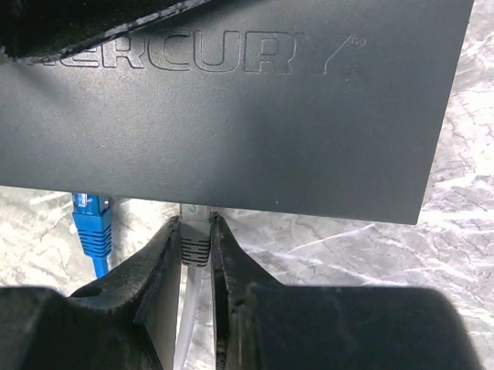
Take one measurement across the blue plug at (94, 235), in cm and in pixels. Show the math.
Real span ≈ 1.3 cm
Edges: (78, 235), (111, 235)
Span in pixels = 111 − 78 = 33 px
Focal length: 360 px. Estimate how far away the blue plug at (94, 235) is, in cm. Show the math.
Depth = focal length × real span ÷ span in pixels = 360 × 1.3 ÷ 33 = 14.2 cm
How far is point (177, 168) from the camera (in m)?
0.119
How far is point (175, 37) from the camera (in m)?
0.104
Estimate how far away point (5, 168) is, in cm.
12.7
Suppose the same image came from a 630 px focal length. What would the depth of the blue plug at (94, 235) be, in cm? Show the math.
Depth = focal length × real span ÷ span in pixels = 630 × 1.3 ÷ 33 = 24.8 cm
